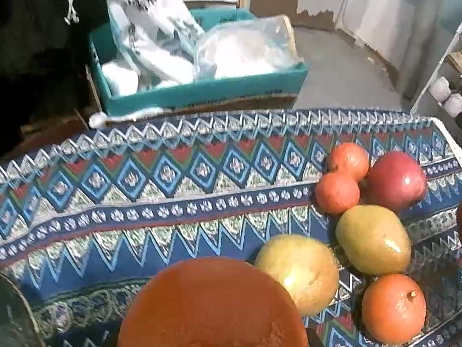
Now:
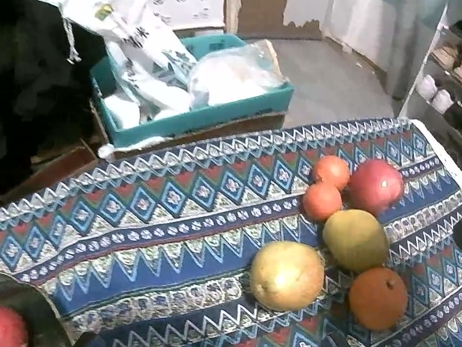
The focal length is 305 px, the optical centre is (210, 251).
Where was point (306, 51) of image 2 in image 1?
[317, 41]
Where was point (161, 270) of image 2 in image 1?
[146, 258]
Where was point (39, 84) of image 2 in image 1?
[33, 45]
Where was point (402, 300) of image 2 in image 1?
[421, 313]
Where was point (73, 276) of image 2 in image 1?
[44, 259]
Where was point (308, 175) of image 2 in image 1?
[322, 163]
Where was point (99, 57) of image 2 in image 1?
[99, 21]
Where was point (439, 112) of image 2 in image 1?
[451, 116]
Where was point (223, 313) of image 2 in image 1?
hidden
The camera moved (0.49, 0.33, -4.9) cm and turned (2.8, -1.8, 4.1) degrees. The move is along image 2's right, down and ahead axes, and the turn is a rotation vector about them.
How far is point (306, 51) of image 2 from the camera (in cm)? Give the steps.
In image 1: (317, 41)
Lens distortion: too large to triangulate
Estimated depth ≈ 135.9 cm
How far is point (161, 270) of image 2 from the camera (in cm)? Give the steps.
In image 1: (146, 258)
Lens distortion: small
Without the rotation = (146, 258) rotated by (-2.8, 1.8, -4.1) degrees = (157, 277)
Disparity in y = 277 − 270 = 7 px, too small to triangulate
Estimated depth ≈ 29.9 cm
